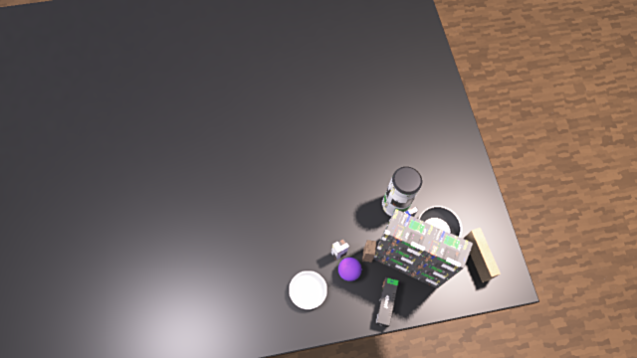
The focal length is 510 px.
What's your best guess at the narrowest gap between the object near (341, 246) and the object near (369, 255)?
1.2 inches
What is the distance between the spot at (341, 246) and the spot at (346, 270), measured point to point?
1.8 inches
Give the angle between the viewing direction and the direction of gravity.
22°
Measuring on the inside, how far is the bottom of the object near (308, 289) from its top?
0.5 inches
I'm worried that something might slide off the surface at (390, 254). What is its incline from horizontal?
90°
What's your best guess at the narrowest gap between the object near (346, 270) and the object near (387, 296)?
1.8 inches
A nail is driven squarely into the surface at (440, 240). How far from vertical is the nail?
0°
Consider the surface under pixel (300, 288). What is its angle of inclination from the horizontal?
0°
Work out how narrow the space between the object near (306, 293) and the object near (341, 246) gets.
1.8 inches
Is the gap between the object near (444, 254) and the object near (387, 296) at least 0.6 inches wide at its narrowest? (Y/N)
Y
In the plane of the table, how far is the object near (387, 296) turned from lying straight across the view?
76°
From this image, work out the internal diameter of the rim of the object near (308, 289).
2.5 inches
